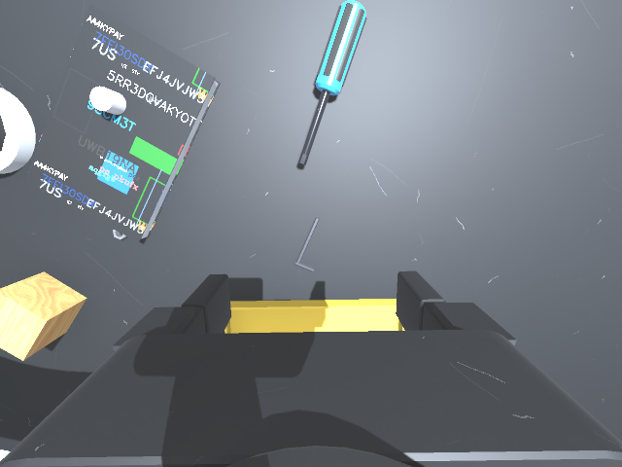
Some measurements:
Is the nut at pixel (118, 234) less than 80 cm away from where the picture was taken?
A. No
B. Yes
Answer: B
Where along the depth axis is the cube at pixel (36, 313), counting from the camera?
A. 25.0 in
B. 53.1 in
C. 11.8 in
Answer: C
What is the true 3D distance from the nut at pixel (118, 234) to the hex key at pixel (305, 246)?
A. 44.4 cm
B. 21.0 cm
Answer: B
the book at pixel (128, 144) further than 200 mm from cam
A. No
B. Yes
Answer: B
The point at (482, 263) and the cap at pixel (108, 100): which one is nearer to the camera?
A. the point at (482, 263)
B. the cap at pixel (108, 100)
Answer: B
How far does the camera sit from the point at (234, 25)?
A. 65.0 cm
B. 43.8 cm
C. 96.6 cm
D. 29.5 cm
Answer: D
